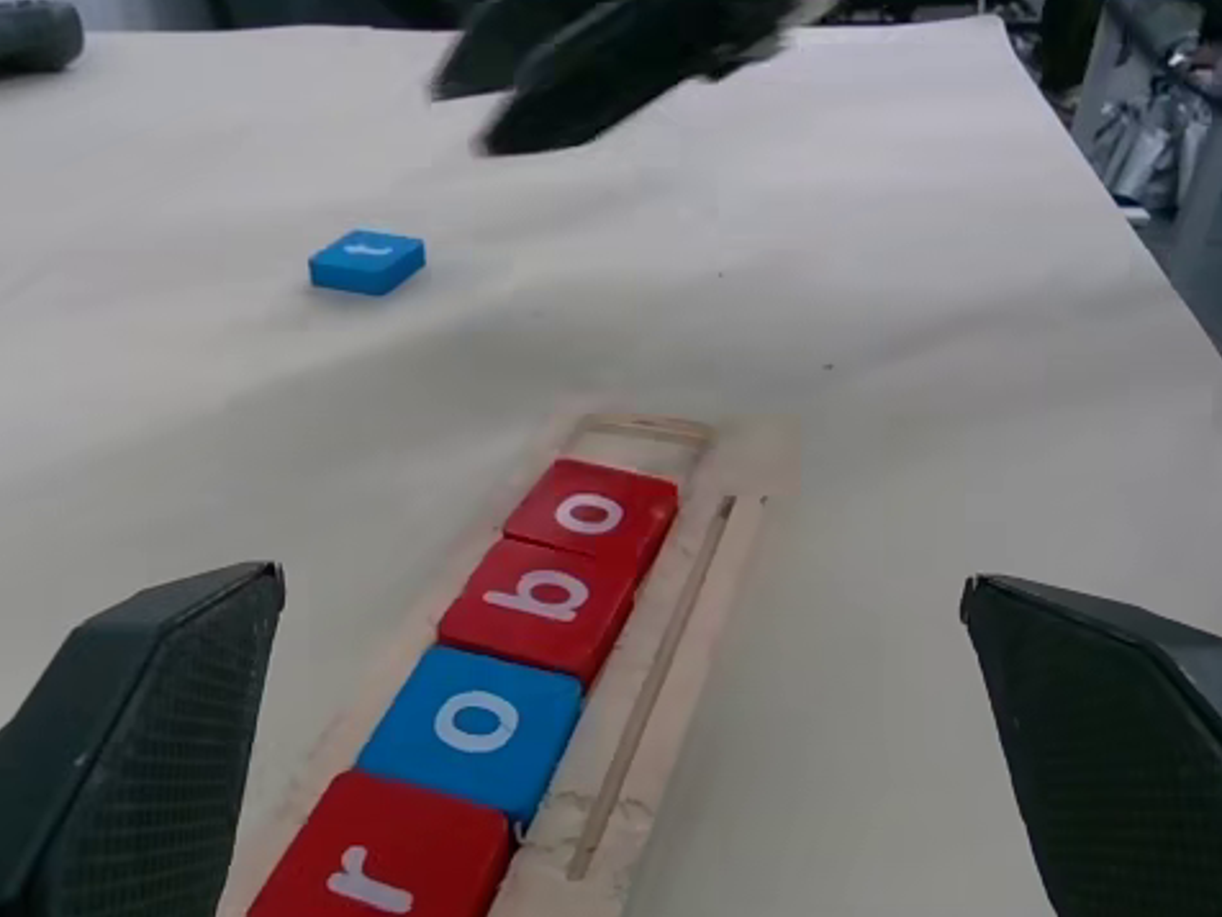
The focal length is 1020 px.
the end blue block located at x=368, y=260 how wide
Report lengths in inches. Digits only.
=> 1.4
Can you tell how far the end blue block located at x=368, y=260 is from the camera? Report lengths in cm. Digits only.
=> 35.6
